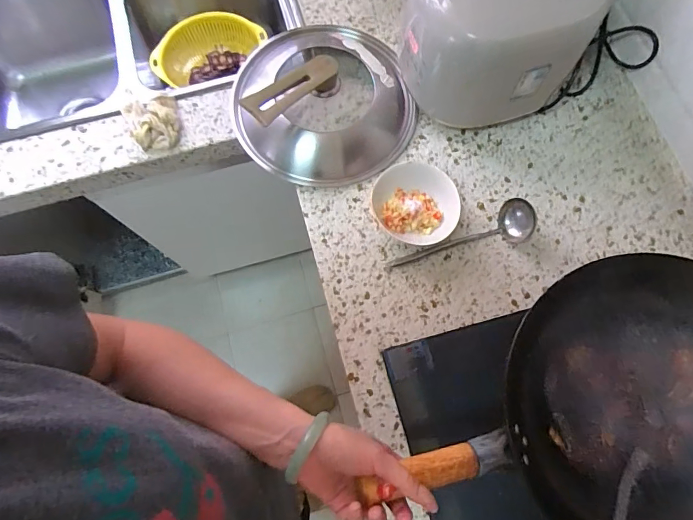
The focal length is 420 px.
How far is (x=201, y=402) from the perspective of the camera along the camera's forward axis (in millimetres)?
389

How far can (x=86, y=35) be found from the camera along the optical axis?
0.957 m

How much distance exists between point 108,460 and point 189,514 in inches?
2.66

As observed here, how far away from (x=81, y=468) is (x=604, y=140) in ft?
2.741

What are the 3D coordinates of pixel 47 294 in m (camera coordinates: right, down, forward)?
(-0.227, 0.026, 0.316)

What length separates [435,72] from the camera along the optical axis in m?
0.649

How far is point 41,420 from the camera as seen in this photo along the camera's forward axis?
0.222 m

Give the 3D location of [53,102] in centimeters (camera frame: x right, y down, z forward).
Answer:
(-71.9, -38.8, 102.5)

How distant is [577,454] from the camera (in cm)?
49.5

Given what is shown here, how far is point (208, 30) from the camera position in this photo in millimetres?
903

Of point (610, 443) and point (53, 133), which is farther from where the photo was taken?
point (53, 133)

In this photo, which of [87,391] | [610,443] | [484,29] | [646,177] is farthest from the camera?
[646,177]

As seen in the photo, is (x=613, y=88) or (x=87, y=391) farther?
(x=613, y=88)

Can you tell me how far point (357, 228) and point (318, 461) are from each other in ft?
1.271

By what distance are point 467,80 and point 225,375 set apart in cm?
53.8

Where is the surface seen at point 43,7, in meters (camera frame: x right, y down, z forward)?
(-0.655, -0.545, 0.902)

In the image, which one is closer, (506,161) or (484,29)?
(484,29)

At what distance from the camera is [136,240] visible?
1.375 meters

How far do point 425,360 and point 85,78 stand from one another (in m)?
1.042

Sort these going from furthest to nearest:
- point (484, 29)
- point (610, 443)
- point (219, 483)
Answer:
point (484, 29)
point (610, 443)
point (219, 483)

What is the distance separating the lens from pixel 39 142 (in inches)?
28.56

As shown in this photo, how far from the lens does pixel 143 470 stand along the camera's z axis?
0.839ft

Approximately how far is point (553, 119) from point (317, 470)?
2.257 ft
